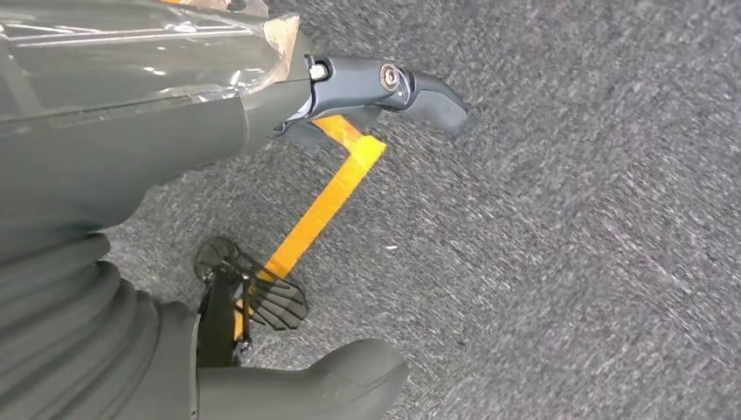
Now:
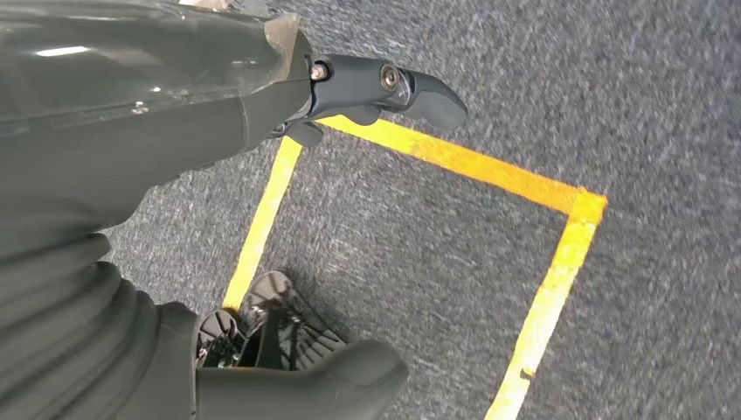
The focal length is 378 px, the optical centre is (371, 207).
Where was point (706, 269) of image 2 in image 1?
[579, 153]
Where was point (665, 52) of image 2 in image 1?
out of view
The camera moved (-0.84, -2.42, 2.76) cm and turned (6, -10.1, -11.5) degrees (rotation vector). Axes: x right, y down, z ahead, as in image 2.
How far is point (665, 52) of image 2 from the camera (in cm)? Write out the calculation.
Match in image 1: out of view, so can't triangulate
Estimated depth ≈ 38.8 cm
